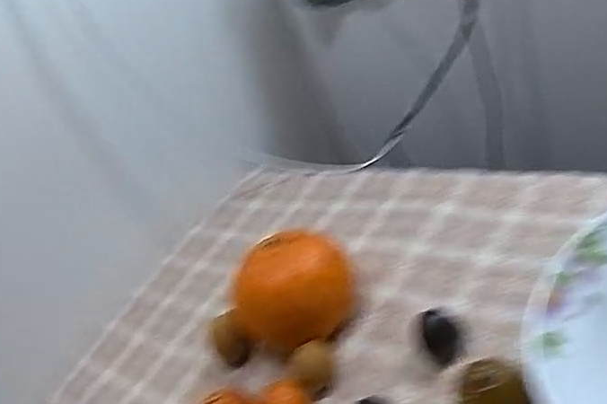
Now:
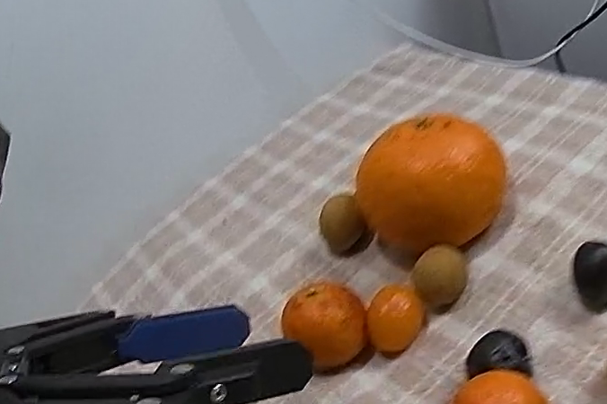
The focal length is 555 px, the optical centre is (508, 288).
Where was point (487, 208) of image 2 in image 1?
[340, 302]
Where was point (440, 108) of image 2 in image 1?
[292, 223]
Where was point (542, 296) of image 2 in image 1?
[402, 363]
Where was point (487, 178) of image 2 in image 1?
[334, 277]
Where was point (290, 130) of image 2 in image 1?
[171, 266]
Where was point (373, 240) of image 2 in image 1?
[258, 347]
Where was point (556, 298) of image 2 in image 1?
[413, 363]
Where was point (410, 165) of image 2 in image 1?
[271, 279]
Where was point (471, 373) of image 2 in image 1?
out of view
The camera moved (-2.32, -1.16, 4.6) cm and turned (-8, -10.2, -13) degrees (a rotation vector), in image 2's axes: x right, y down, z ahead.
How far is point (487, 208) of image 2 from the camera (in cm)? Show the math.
Same point in image 1: (340, 302)
Lens distortion: too large to triangulate
Estimated depth: about 25.3 cm
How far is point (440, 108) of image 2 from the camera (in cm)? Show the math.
Same point in image 1: (292, 223)
Lens distortion: too large to triangulate
Estimated depth: about 36.6 cm
